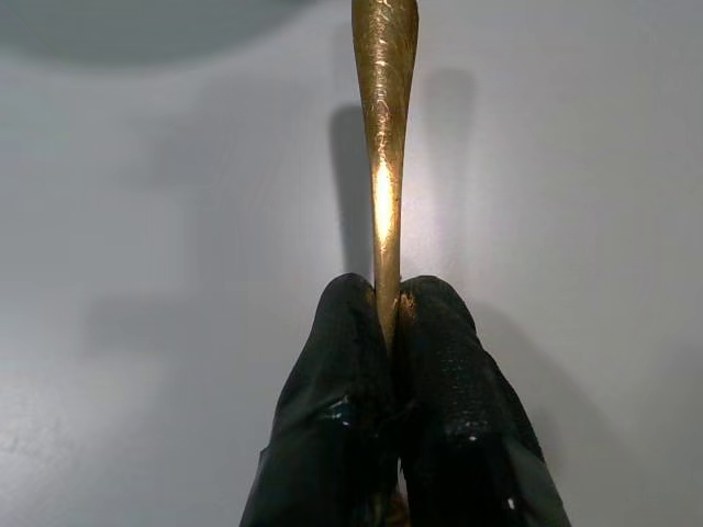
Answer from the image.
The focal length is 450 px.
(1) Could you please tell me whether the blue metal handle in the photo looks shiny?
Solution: It's shiny, but gold, not blue.
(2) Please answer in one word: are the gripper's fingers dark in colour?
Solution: Yes
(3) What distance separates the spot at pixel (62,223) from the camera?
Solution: ~128 millimetres
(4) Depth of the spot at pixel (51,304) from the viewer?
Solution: ~123 millimetres
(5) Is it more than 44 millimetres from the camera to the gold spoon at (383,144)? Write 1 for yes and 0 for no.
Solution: 1
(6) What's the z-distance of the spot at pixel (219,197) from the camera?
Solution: ~130 millimetres
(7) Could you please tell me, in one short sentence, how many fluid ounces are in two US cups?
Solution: Two US cups contain 16 US fluid ounces.
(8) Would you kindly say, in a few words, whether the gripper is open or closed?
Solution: Closed, on a thin object.
